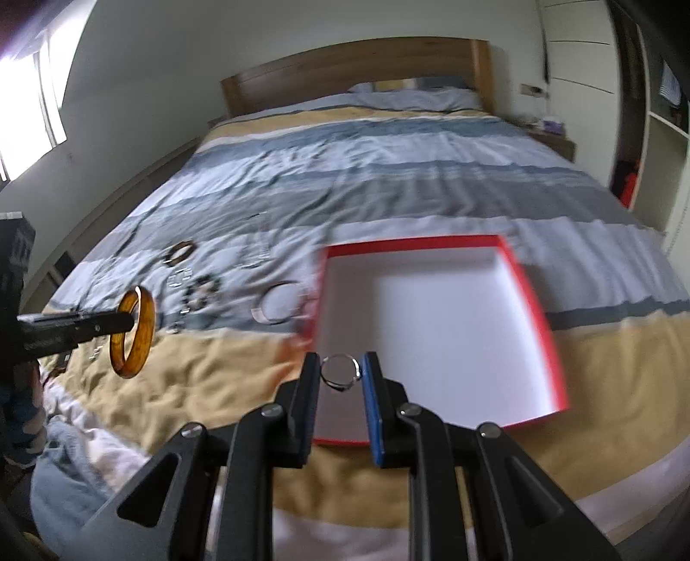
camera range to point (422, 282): 289 millimeters
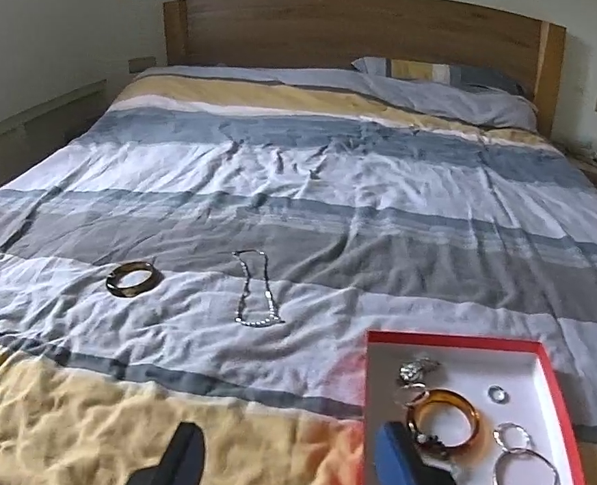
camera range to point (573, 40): 1497 millimeters
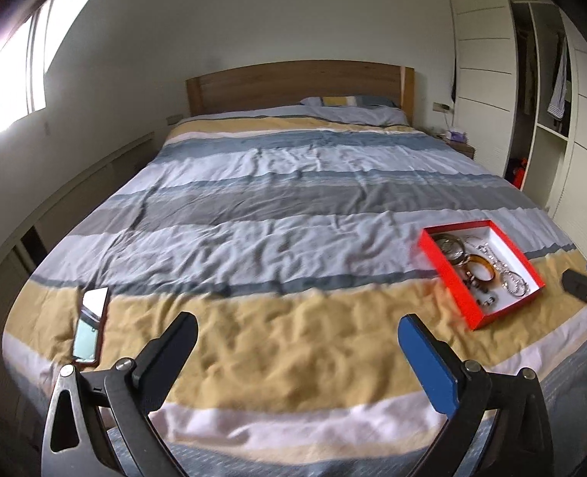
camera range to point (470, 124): 1433 millimeters
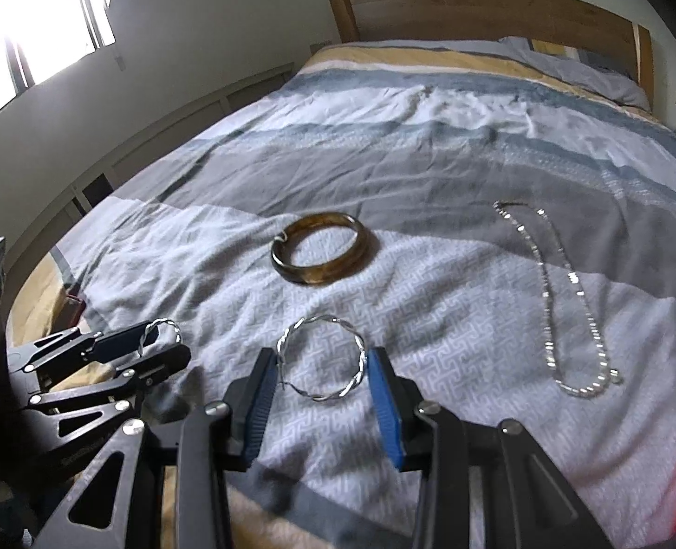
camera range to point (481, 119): 367 millimeters
